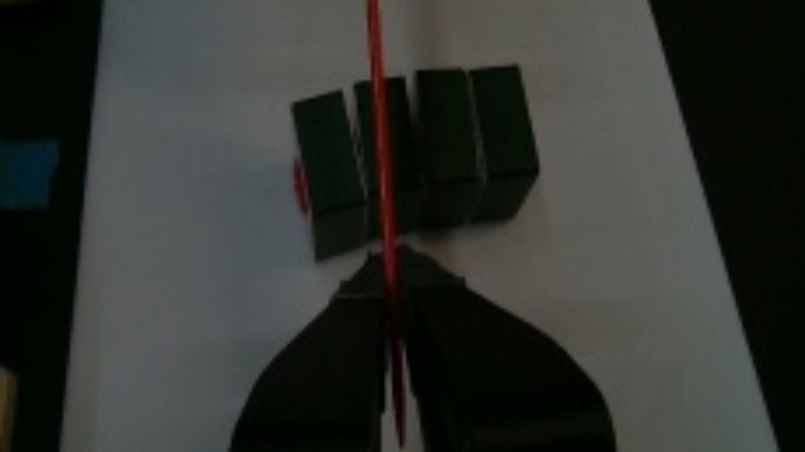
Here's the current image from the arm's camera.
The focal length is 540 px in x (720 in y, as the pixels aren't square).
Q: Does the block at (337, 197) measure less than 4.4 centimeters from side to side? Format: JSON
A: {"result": true}
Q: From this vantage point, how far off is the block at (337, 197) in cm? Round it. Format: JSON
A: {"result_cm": 18}
